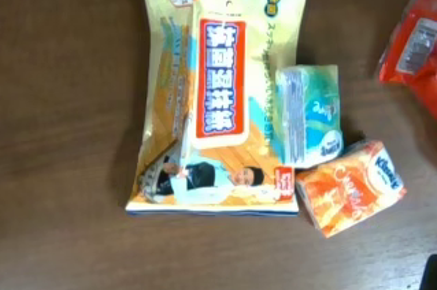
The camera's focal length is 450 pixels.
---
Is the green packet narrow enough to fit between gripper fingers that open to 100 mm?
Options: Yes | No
Yes
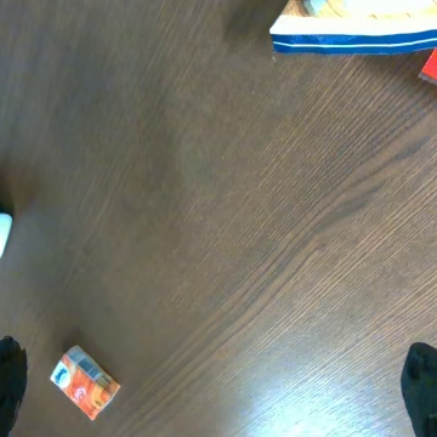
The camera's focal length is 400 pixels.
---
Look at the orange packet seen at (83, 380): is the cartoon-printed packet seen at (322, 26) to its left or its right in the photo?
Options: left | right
right
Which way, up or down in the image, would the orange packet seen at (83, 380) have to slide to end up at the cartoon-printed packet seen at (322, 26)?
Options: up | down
up
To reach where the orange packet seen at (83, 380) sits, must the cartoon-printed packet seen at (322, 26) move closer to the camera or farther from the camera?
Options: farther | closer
farther
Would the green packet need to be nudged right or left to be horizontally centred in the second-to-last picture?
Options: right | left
left
